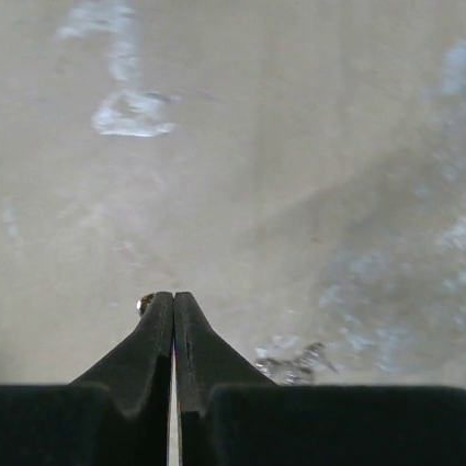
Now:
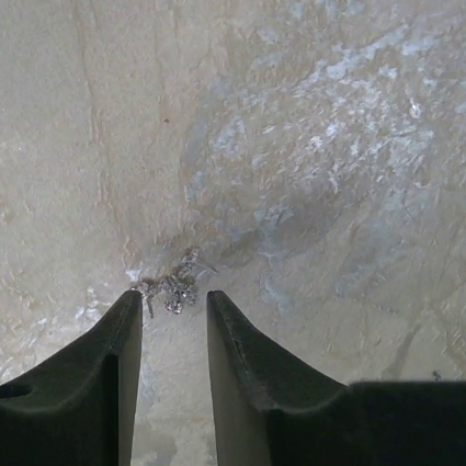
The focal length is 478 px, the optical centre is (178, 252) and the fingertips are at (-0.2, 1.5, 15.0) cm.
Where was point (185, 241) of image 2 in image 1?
[312, 338]
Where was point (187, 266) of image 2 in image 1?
[309, 359]
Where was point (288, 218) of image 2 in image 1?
[410, 342]
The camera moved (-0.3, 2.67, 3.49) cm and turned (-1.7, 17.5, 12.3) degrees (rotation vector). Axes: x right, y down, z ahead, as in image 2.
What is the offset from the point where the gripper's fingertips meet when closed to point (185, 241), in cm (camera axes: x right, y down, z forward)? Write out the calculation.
Same point in image 1: (312, 338)
Lens distortion: small
Without the rotation = (312, 338) rotated by (1.7, -17.5, -12.3) degrees = (176, 306)
Disparity in y = 306 - 241 = 65 px
Pixels from centre = 306 - 252 = 54 px
Depth = (focal length · move down - pixels from centre · move ahead) / disparity = (478 · 2.67 - 54 · 3.49) / 65 = (1276.26 - 188.46) / 65 = 1087.8 / 65 = 16.7 cm
Right of the camera = (x - centre x) · depth / focal length = (185 - 178) · 16.7 / 478 = 0.2 cm
Down from the camera = (y - centre y) · depth / focal length = (241 - 252) · 16.7 / 478 = -0.4 cm
From the fingertips = (right, down, depth) - fingertips = (0.2, -0.4, 16.7) - (-0.2, 1.5, 15.0) = (0.4, -1.9, 1.7) cm
Between the fingers? no
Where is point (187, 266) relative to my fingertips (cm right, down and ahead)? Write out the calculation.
Same point in image 1: (309, 359)
Lens distortion: small
Without the rotation = (309, 359) rotated by (1.7, -17.5, -12.3) degrees = (178, 327)
Disparity in y = 327 - 266 = 61 px
Pixels from centre = 327 - 252 = 75 px
Depth = (focal length · move down - pixels from centre · move ahead) / disparity = (478 · 2.67 - 75 · 3.49) / 61 = (1276.26 - 261.75) / 61 = 1014.51 / 61 = 16.6 cm
Right of the camera = (x - centre x) · depth / focal length = (187 - 178) · 16.6 / 478 = 0.3 cm
Down from the camera = (y - centre y) · depth / focal length = (266 - 252) · 16.6 / 478 = 0.5 cm
From the fingertips = (right, down, depth) - fingertips = (0.3, 0.5, 16.6) - (-0.2, 1.5, 15.0) = (0.5, -1.0, 1.6) cm
Between the fingers? no
